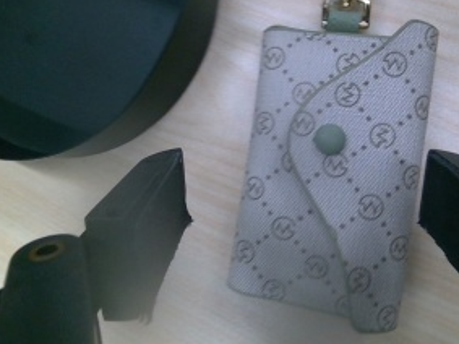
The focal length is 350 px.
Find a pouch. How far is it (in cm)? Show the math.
Position in the image: (334, 190)
Endpoints: (312, 307), (352, 33)
Span in the image = √((352 - 312)² + (307 - 33)²) = 277 px
Real span ≈ 10.0 cm
Distance = focal length × real span / span in the image = 350 × 10.0 / 277 = 12.6 cm
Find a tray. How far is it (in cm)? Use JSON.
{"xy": [51, 52], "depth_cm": 16.5}
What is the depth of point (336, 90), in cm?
11.8
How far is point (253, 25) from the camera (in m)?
0.151
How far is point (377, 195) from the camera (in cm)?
11.7
